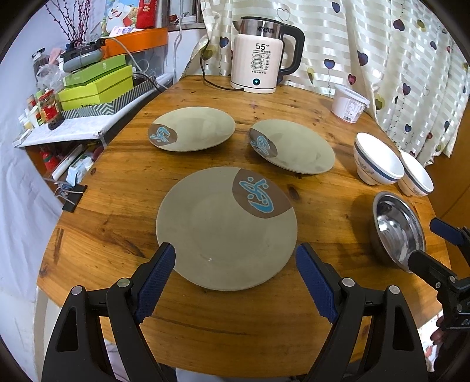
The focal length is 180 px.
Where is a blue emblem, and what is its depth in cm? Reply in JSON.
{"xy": [255, 189], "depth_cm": 21.7}
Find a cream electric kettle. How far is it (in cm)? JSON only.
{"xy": [258, 44], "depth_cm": 34.1}
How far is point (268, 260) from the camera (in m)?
0.164
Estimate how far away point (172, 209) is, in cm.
19.0
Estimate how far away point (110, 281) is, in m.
0.141
